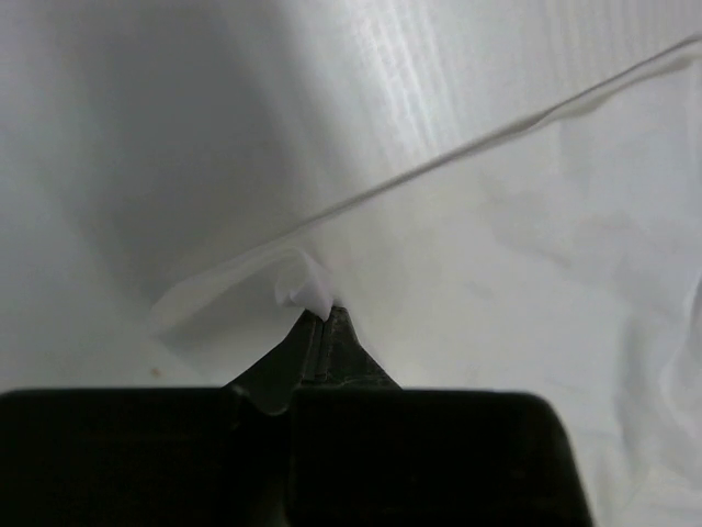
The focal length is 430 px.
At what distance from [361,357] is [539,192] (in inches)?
4.65

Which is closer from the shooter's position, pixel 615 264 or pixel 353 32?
pixel 353 32

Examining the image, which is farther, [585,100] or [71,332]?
[71,332]

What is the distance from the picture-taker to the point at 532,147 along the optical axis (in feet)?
0.53

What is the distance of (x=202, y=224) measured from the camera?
0.16m

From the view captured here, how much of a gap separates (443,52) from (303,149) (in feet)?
0.19

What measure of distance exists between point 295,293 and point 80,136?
9.4 cm

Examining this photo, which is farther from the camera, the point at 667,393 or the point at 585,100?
the point at 667,393

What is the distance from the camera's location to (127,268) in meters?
0.17

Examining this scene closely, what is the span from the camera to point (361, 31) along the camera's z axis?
0.14 metres

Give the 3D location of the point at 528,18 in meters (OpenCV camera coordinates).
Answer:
(0.061, -0.082, 0.140)

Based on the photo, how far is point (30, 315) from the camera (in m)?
0.17

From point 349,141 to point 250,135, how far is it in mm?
34

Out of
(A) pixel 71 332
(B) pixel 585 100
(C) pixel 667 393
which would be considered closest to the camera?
(B) pixel 585 100

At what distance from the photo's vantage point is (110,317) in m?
0.18

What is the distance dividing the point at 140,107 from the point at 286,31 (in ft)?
0.17

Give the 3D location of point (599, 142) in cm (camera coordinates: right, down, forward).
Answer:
(9.9, -4.9, 16.5)

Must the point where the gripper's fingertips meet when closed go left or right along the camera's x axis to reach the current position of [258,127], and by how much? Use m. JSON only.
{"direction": "left", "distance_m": 0.023}

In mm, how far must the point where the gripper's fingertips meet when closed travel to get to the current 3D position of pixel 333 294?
36

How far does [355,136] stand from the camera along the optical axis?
15.3 centimetres

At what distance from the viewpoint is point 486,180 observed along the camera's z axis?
0.549ft

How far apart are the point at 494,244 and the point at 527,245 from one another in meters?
0.01

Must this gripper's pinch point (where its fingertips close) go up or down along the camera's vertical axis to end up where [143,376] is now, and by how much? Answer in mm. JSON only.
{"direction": "down", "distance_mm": 32}

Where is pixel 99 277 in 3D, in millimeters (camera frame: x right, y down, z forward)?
(-95, 4, 167)

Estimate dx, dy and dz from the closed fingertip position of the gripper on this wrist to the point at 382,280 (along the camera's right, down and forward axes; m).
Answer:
(0.022, -0.011, 0.035)

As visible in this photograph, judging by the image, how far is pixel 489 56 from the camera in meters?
0.14

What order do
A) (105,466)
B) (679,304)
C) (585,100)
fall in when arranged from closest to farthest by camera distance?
(105,466)
(585,100)
(679,304)
